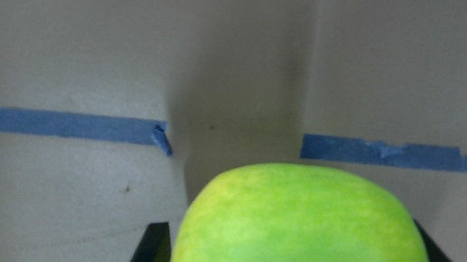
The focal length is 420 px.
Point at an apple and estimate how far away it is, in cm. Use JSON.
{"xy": [301, 238], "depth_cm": 10.8}
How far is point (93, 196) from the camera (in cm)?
16.3
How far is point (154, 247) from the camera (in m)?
0.130
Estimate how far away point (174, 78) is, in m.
0.151
